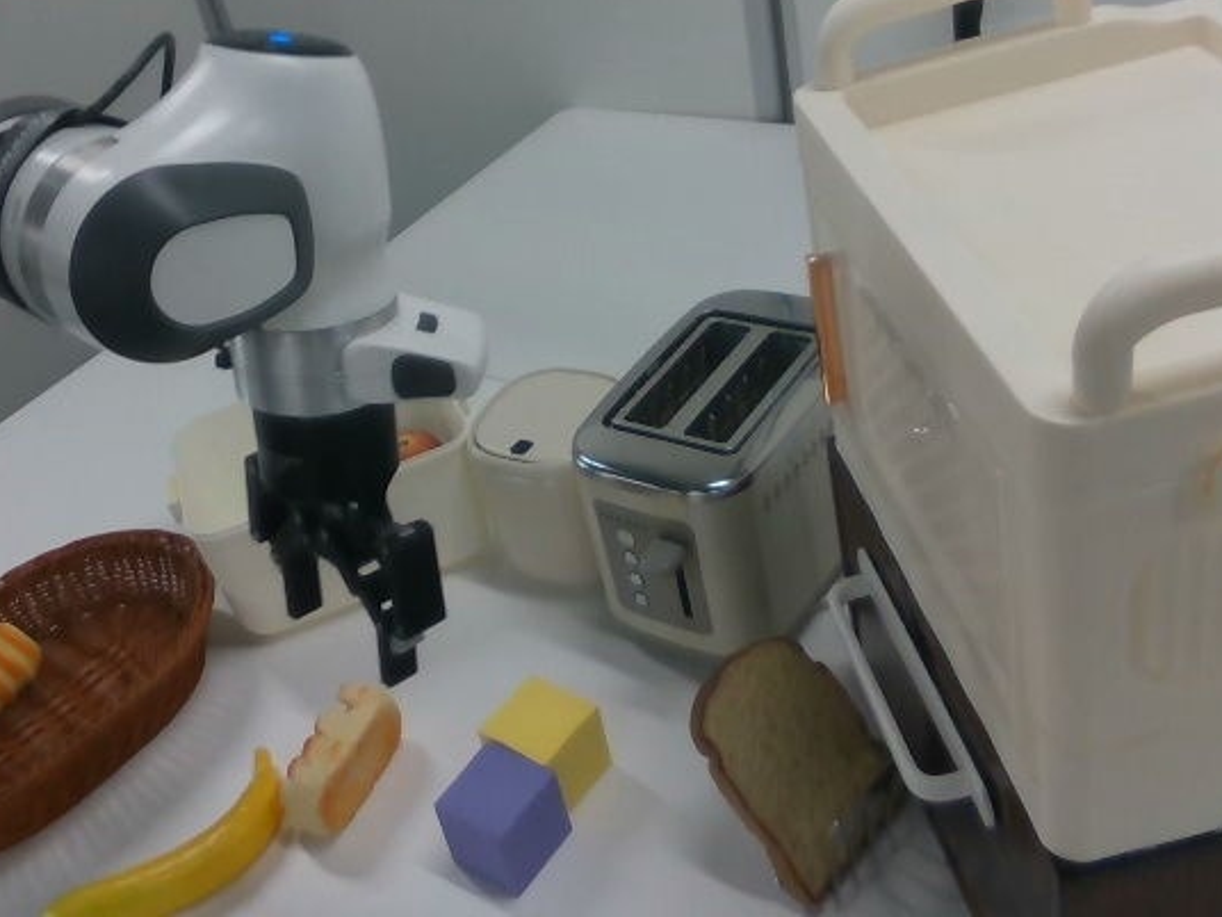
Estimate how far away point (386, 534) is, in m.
0.714
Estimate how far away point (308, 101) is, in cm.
61.7
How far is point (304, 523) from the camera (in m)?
0.753
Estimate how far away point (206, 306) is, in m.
0.593
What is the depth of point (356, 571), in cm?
73.2
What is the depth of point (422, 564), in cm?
71.5
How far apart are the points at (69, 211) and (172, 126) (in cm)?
5.8
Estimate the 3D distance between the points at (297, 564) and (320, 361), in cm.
18.4
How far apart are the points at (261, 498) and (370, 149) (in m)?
0.241
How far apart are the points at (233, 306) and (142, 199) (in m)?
0.061
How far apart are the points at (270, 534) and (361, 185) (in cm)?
25.5
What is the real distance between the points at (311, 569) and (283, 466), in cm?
12.9
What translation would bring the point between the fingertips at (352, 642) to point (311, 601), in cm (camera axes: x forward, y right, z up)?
2.8, -2.8, 1.9
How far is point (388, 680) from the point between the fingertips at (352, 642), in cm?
5.1
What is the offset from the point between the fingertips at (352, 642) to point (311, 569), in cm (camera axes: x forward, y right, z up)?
2.0, -2.7, 3.9
